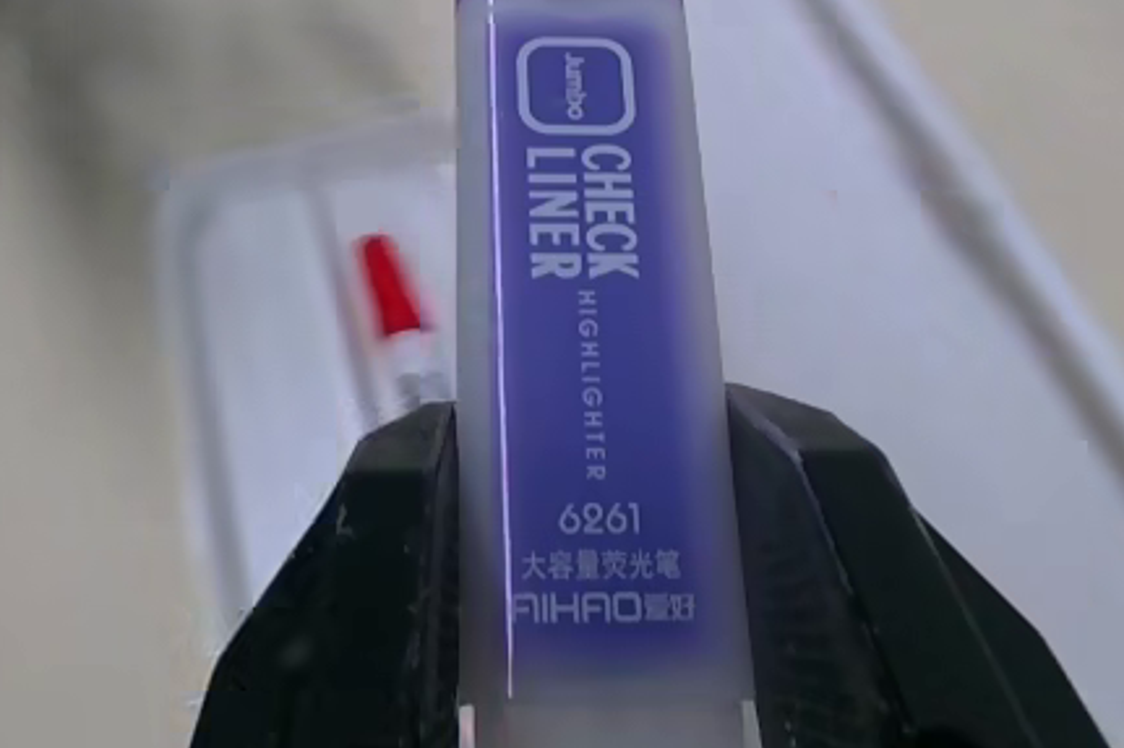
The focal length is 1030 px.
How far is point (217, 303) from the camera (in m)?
0.251
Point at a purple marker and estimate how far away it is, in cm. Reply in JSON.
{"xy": [603, 616], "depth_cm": 8.4}
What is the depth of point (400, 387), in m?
0.232
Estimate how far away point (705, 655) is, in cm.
8.4
